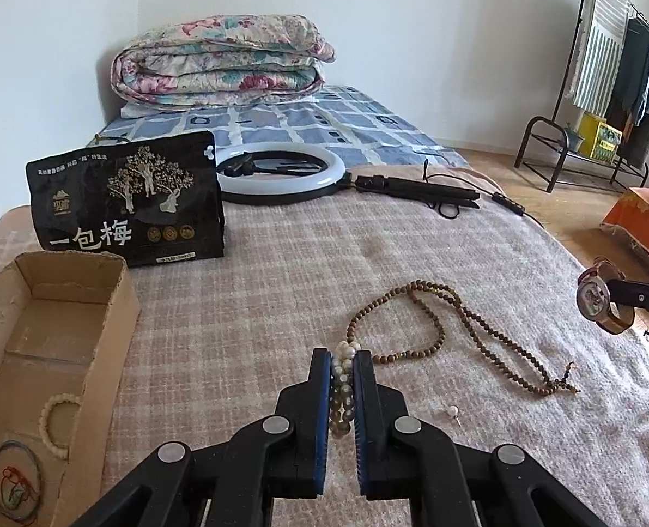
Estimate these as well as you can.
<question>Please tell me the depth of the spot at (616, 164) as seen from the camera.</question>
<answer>About 1.671 m.</answer>
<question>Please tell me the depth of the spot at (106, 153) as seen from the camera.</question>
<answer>About 0.275 m.</answer>
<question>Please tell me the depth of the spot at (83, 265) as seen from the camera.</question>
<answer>About 0.266 m.</answer>
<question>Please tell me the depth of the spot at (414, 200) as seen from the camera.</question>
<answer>About 0.530 m.</answer>
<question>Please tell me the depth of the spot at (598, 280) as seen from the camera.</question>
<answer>About 0.182 m.</answer>
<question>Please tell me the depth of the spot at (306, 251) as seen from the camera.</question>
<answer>About 0.395 m.</answer>
